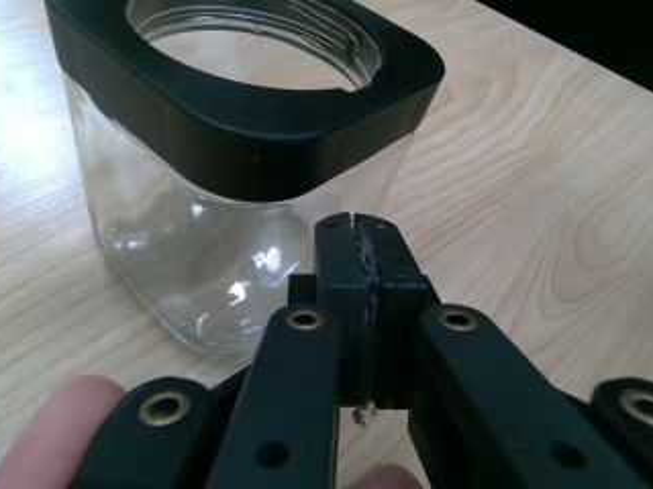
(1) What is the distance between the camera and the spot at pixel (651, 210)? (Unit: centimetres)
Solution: 25.1 centimetres.
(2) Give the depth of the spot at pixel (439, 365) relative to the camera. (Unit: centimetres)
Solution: 6.8 centimetres.
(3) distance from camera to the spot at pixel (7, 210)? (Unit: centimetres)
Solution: 14.5 centimetres.
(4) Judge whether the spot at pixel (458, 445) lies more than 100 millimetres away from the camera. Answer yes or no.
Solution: No.
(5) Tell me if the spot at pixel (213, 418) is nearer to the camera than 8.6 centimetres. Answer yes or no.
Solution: Yes.
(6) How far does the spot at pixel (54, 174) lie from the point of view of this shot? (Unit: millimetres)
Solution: 161 millimetres.
